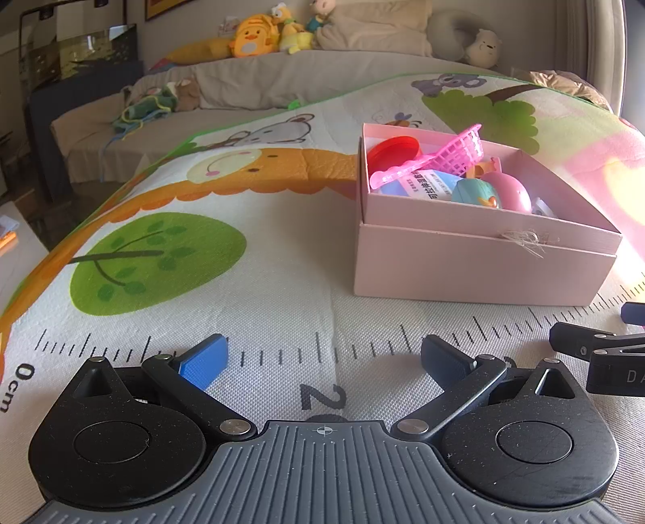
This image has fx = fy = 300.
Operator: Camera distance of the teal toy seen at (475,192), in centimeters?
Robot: 17.4
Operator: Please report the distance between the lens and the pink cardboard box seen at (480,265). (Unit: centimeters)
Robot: 16.0
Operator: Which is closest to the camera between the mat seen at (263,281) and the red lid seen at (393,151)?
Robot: mat
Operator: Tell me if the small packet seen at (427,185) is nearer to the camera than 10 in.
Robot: yes
